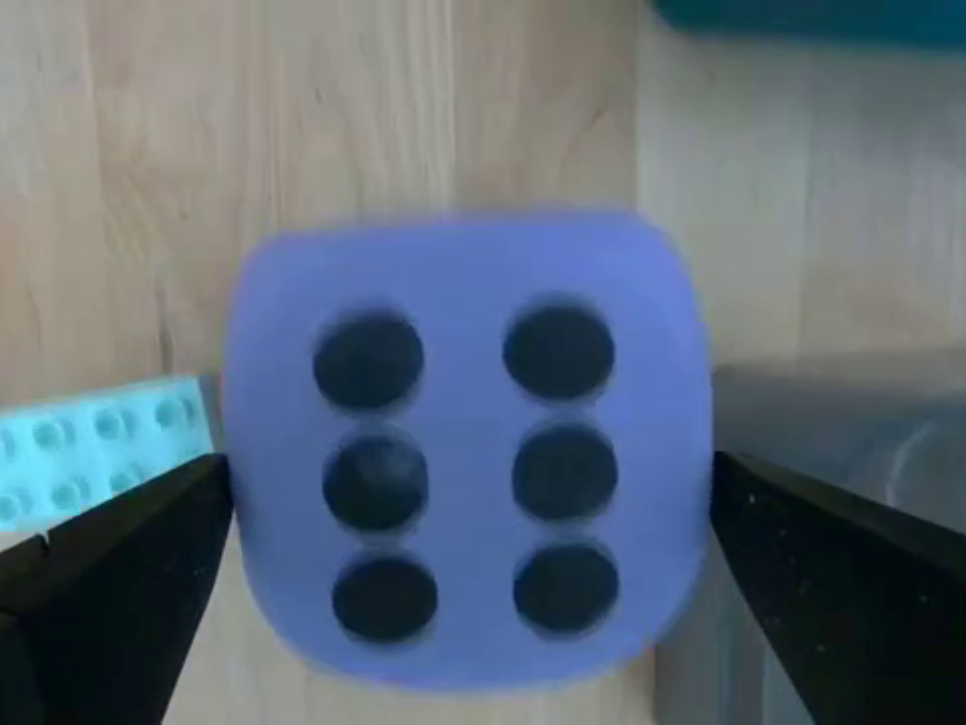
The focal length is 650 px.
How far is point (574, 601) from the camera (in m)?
0.099
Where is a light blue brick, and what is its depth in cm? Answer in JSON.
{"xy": [65, 452], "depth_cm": 16.8}
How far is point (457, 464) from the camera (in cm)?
9.7
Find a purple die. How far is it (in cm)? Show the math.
Position in the image: (467, 381)
Edges: (231, 469), (709, 437)
Apparent span = sqrt((709 - 231)**2 + (469 - 437)**2) = 479 px
Actual span ~ 7.3 cm
Distance = focal length * actual span / apparent span = 650 * 7.3 / 479 = 9.9 cm
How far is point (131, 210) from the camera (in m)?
0.170
